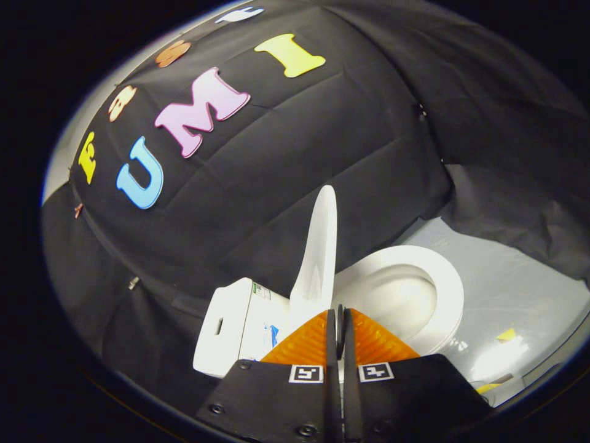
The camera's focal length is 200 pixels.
Along the viewing direction, how far away is the point at <429, 185> (inches)? Looks like 32.5 inches.
Out of the point at <192, 158> and the point at <334, 96>, which is closer in? Going with the point at <334, 96>.
Does the point at <391, 147> lie farther from the camera than the point at <279, 285>? (Y/N) N
Quick one: depth of the point at <333, 137> (inches)? The camera is 28.2 inches from the point at <333, 137>.
Give an estimate of the distance between the point at <192, 158> and the point at <333, 137>. Answer in inches. It's about 23.8 inches.
